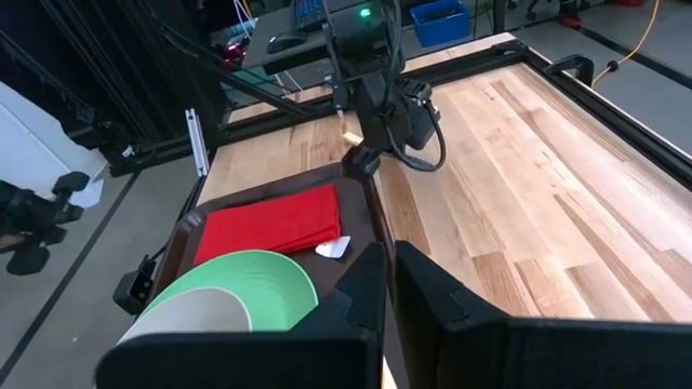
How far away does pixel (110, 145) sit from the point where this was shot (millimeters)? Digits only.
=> 809
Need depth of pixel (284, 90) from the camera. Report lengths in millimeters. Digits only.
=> 955
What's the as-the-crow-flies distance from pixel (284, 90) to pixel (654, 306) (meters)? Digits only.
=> 0.875
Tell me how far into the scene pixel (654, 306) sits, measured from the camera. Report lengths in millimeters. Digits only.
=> 337
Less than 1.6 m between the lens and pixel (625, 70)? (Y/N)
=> N
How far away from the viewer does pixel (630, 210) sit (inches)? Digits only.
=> 16.6
